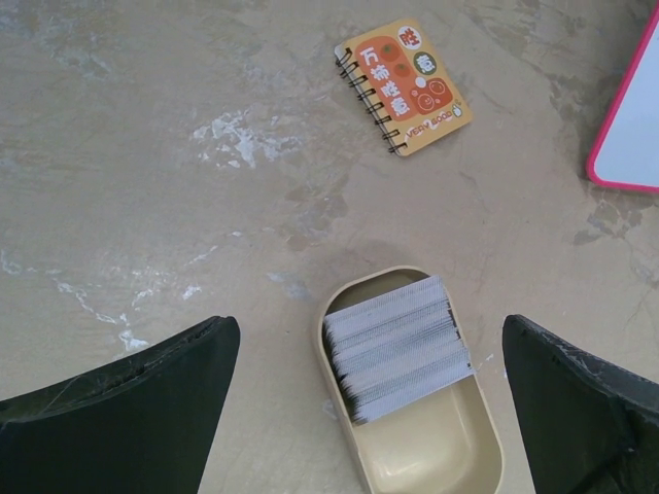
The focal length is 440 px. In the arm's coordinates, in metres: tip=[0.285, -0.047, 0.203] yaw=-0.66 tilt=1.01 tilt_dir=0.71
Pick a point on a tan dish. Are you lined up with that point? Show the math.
Tan dish: at (425, 452)
Spot straight below the gripper: (300, 321)
Offset right in the image ≈ 0.102 m
Offset up in the image ≈ -0.102 m
Image right, in the arm's axes = (cos(yaw), sin(yaw)) = (cos(-0.66), sin(-0.66)) = (0.790, -0.613)
Image up, in the arm's axes = (-sin(yaw), cos(yaw)) = (0.613, 0.790)
Move = offset right * image right + offset up * image up = 0.102 * (0.790, -0.613) + (-0.102) * (0.613, 0.790) = (0.018, -0.143) m
Target = tip + move = (0.285, -0.047) + (0.018, -0.143) = (0.303, -0.190) m
Length of the move = sqrt(0.018^2 + (-0.143)^2) = 0.144 m
Lined up (within 0.02 m)? 0.144 >= 0.02, so no
